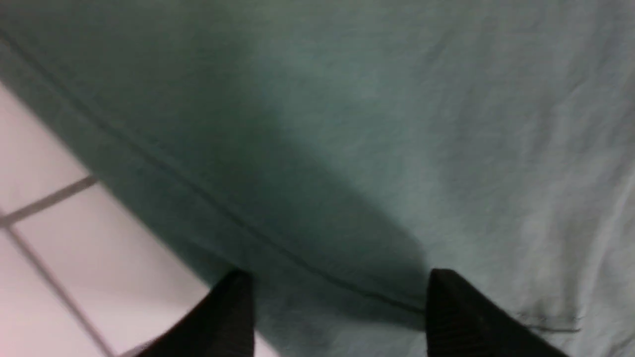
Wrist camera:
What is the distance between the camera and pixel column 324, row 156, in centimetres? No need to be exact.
12 centimetres.
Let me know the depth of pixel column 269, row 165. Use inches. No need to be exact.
5 inches.
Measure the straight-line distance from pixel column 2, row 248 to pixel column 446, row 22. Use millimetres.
123 millimetres.
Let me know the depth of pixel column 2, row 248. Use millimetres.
106 millimetres.
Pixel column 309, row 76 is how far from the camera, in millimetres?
114 millimetres.
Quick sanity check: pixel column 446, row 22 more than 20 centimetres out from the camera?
No.
